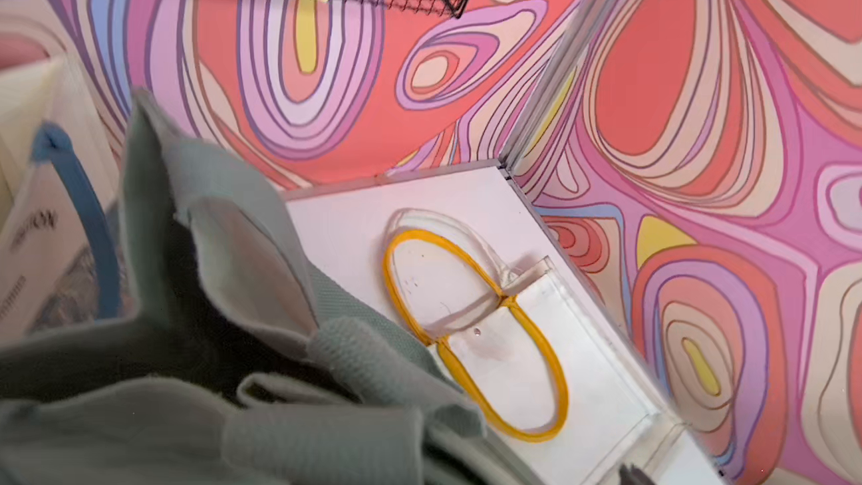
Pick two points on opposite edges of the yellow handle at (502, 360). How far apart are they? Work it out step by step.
Real size: about 35.0 cm
Edge pixels: (395, 235), (561, 428)
Size in pixels = sqrt((561 - 395)^2 + (428 - 235)^2) = 255 px
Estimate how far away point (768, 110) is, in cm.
60.1
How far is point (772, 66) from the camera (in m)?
0.589
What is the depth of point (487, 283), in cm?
71.7
